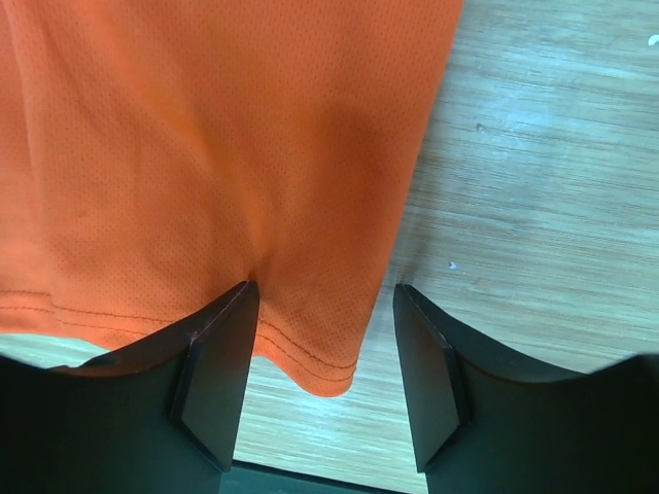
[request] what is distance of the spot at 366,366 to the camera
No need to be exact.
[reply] The distance between the lens and the spot at 366,366 is 17 cm.
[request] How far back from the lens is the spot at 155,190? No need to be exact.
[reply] Relative to the camera, the spot at 155,190 sits at a depth of 13 cm.
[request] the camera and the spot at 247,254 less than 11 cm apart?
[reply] no
